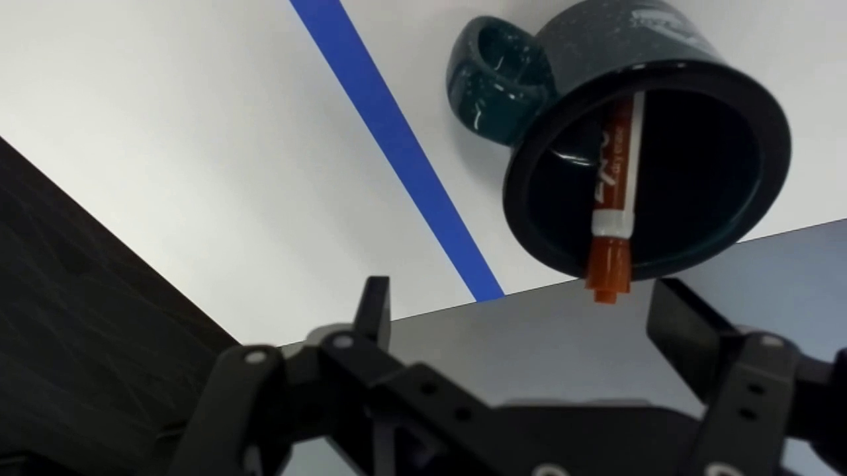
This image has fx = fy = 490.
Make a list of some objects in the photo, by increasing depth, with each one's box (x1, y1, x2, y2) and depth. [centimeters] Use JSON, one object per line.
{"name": "dark green mug", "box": [447, 0, 791, 280], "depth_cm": 19.9}
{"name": "orange marker", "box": [586, 92, 645, 304], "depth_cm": 20.4}

